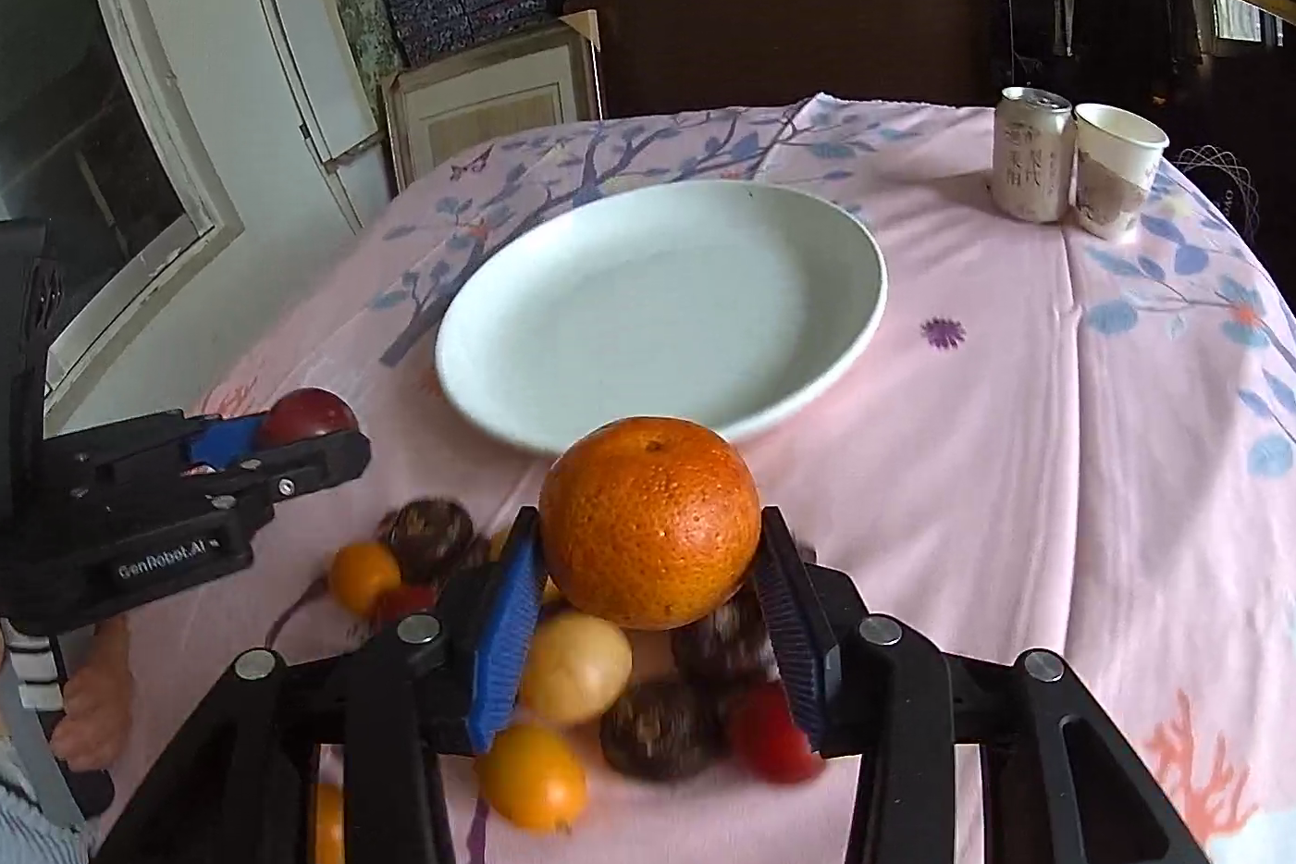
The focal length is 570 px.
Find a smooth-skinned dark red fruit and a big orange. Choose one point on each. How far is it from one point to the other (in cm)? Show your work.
Smooth-skinned dark red fruit: at (306, 413), depth: about 17.7 cm
Big orange: at (650, 509), depth: about 10.1 cm
Gap across the image: about 12.4 cm
Depth gap = 17.7 - 10.1 = 7.6 cm
Distance = sqrt(gap across the image^2 + depth gap^2) = sqrt(12.4^2 + 7.6^2) = 14.5 cm
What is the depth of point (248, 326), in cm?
112.5
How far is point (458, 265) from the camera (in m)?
0.459
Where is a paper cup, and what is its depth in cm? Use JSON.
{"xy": [1118, 146], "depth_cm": 25.3}
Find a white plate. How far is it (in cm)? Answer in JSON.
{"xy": [718, 304], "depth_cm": 33.3}
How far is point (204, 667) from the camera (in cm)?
21.4
